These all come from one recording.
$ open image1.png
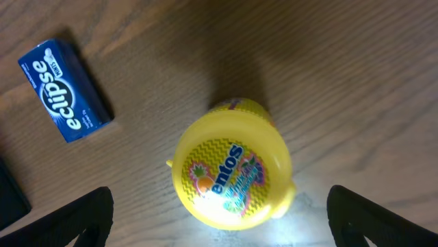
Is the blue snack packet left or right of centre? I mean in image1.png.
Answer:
left
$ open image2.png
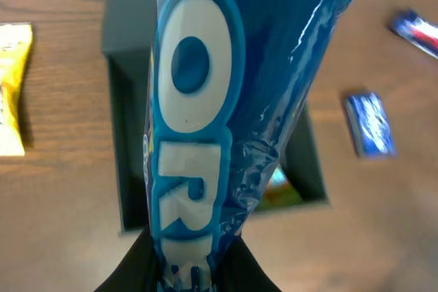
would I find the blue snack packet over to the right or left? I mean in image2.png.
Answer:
right
